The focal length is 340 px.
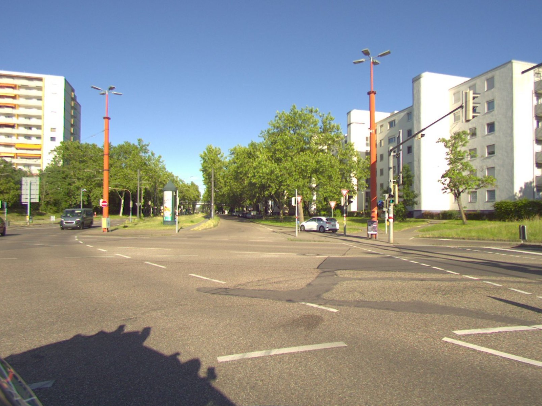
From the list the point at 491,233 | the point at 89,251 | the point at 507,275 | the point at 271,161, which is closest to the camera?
the point at 507,275

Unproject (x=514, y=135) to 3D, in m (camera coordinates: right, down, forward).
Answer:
(28.37, -7.63, 39.42)

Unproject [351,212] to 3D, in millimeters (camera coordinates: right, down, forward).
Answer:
(16051, 1905, 67595)

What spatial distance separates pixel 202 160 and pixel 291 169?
2064 cm

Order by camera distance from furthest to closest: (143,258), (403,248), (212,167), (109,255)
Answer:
(212,167)
(403,248)
(109,255)
(143,258)

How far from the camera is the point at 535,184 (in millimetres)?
39978

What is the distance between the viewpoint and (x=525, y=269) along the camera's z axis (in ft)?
31.4

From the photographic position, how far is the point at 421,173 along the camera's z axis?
48080 millimetres

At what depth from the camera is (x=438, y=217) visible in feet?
143

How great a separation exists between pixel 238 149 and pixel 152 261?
5755cm

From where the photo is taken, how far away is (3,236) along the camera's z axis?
24859 millimetres

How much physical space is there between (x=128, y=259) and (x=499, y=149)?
44463mm

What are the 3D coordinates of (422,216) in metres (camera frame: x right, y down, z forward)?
(21.40, 1.78, 47.90)

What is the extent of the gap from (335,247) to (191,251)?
26.8ft

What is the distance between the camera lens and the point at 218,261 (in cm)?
1203

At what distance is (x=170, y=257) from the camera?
1317 centimetres

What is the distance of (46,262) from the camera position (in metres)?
11.4

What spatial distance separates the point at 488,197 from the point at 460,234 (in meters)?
19.6

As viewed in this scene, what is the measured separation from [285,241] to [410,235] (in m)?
13.6

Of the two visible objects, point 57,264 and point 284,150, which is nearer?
point 57,264

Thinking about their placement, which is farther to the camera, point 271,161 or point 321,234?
point 271,161

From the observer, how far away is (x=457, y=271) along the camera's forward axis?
9.08 meters

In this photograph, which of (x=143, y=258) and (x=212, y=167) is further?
(x=212, y=167)
